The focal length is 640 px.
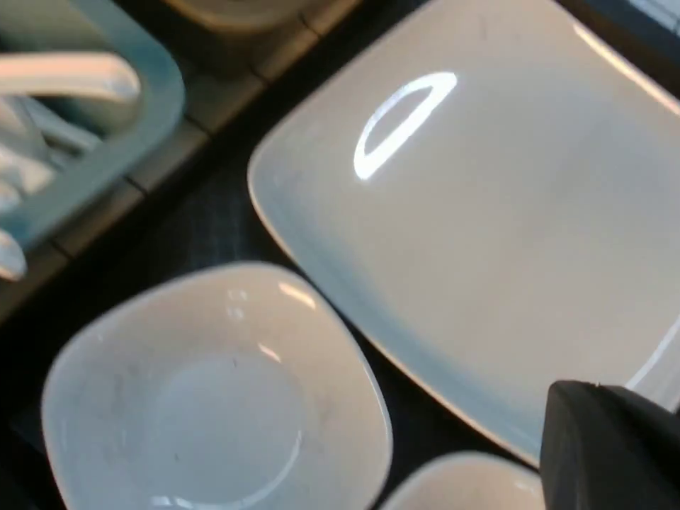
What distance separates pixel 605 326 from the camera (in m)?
0.32

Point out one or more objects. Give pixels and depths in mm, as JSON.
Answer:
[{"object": "plate", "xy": [514, 234], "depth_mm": 334}, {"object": "back dish", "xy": [210, 397], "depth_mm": 278}]

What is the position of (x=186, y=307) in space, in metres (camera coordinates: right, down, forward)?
(-0.065, 0.022, 0.274)

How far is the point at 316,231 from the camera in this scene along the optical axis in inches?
12.27

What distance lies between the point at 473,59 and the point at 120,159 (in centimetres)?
22.7

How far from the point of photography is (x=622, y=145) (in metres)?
0.37

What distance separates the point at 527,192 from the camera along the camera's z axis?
345 mm

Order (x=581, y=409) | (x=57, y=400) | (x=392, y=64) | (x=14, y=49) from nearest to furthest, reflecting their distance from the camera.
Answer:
1. (x=581, y=409)
2. (x=57, y=400)
3. (x=14, y=49)
4. (x=392, y=64)

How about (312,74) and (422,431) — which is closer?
(422,431)

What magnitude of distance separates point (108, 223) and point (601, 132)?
10.76 inches

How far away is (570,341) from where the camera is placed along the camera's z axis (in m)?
0.32

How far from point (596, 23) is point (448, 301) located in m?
0.20

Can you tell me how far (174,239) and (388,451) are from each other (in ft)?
0.46

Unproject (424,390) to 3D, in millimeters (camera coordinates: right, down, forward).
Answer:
(39, 63, 295)

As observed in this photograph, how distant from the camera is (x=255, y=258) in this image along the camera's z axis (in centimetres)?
30.8

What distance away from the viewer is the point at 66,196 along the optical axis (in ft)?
0.71

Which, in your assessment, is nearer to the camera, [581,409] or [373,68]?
[581,409]

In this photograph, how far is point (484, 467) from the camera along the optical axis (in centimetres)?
26.6
